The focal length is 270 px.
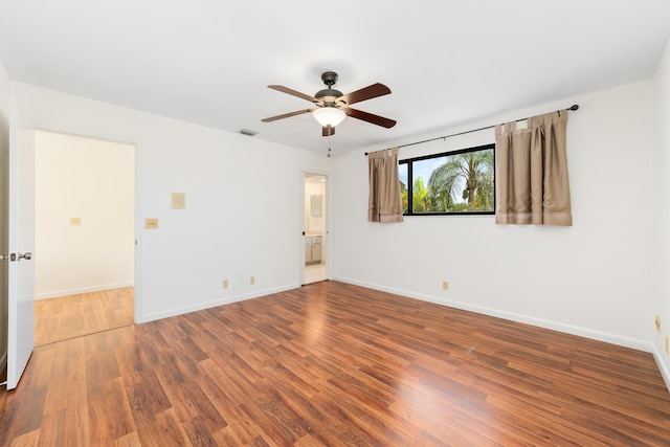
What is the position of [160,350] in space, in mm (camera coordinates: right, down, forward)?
(-1669, 1213, 2613)

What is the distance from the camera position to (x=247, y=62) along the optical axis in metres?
2.26

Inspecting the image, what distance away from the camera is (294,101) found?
296 cm

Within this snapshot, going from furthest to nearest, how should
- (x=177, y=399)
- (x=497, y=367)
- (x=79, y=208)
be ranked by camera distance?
(x=79, y=208)
(x=497, y=367)
(x=177, y=399)

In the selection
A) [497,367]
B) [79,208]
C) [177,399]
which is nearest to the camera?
[177,399]

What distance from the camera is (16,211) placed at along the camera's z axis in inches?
76.7

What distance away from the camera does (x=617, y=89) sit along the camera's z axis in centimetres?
268

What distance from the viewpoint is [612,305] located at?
272 centimetres

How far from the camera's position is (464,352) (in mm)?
2562

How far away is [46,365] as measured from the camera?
232 cm

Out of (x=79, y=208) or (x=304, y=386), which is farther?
(x=79, y=208)

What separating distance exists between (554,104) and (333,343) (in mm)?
3527

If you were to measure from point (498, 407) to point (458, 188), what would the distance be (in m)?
2.75

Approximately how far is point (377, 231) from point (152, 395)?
3.69 m

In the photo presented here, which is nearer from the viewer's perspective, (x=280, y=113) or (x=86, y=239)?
(x=280, y=113)

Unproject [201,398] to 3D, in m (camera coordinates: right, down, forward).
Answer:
(-0.93, 1.22, 1.91)

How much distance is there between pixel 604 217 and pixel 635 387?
5.13 ft

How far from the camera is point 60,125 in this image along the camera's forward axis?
9.12ft

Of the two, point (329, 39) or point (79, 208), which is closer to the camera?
point (329, 39)

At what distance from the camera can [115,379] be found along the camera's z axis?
2143mm

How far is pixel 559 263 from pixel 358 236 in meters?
2.94

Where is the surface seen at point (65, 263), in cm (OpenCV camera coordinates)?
(-438, 65, 443)

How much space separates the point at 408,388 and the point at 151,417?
68.2 inches
